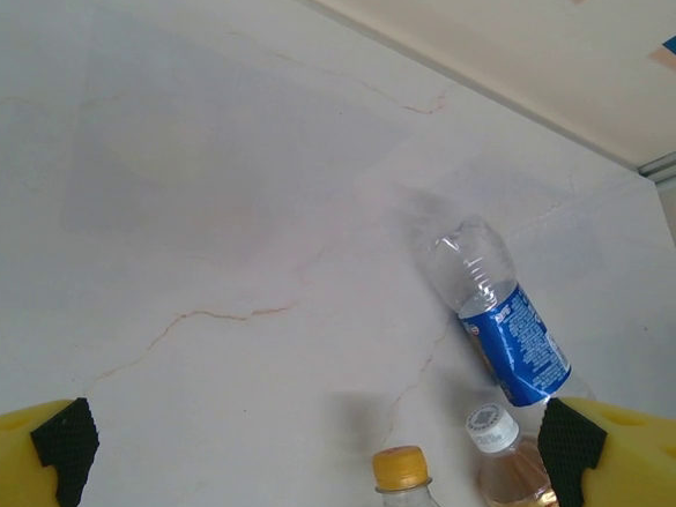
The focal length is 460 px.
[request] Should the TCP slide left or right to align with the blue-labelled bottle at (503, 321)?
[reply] Right.
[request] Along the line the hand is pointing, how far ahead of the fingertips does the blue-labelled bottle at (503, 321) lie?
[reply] Around 19.9 cm.
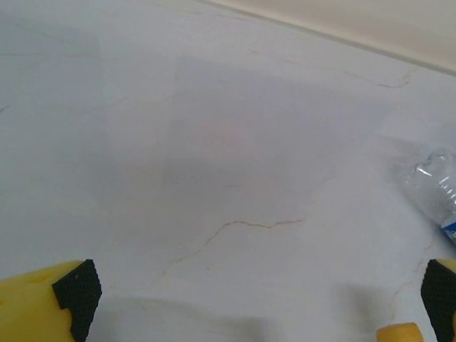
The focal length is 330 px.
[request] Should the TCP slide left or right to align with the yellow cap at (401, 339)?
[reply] Right.
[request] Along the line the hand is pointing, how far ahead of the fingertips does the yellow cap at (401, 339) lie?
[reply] Around 7.3 cm.
